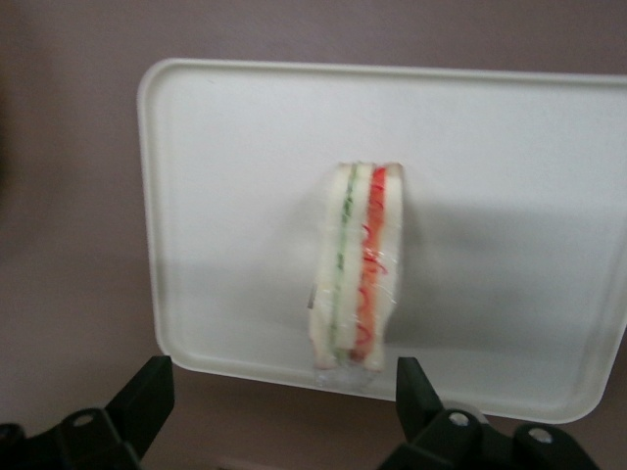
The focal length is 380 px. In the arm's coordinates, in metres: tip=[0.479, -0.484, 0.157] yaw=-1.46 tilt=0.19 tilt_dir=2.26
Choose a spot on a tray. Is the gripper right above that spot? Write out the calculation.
Tray: pixel (235, 176)
Where the gripper would land: (314, 293)
Offset right in the picture ≈ -0.076 m
Offset up in the picture ≈ 0.063 m
Picture right, in the arm's axes = (cos(yaw), sin(yaw)) = (cos(-1.46), sin(-1.46)) = (0.111, -0.994)
Picture up, in the arm's axes = (-sin(yaw), cos(yaw)) = (0.994, 0.111)
Move = offset right * picture right + offset up * picture up = -0.076 * (0.111, -0.994) + 0.063 * (0.994, 0.111) = (0.054, 0.083) m
New position = tip + move = (0.479, -0.484) + (0.054, 0.083) = (0.533, -0.401) m
Distance to move = sqrt(0.054^2 + 0.083^2) = 0.099 m
Lined up (within 0.02 m)? 0.099 >= 0.02, so no
